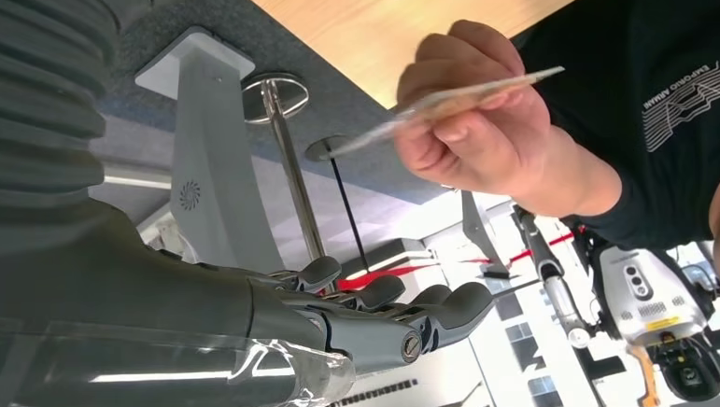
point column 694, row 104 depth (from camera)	61 centimetres
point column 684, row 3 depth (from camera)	65 centimetres
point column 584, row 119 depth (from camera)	68 centimetres
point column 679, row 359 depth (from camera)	151 centimetres
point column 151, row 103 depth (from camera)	159 centimetres
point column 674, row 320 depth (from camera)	142 centimetres
